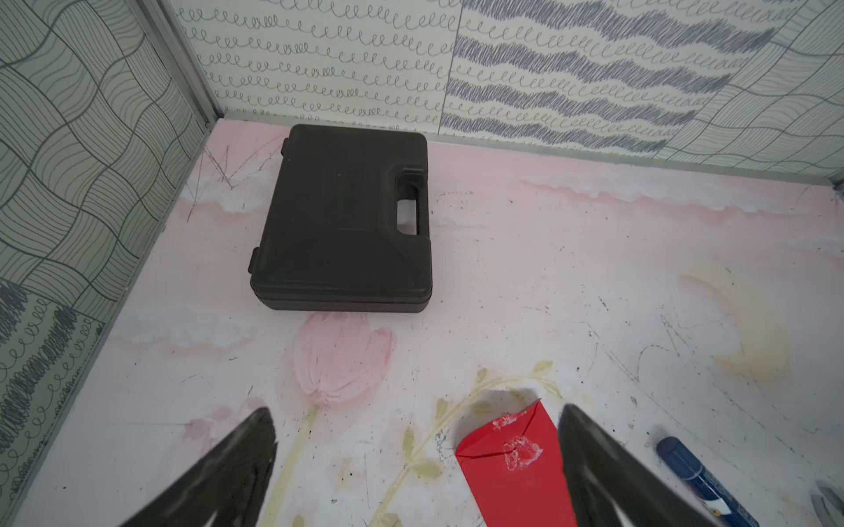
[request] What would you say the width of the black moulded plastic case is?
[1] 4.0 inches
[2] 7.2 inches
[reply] [2] 7.2 inches
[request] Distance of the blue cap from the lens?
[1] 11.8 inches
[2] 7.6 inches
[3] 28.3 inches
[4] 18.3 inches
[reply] [1] 11.8 inches
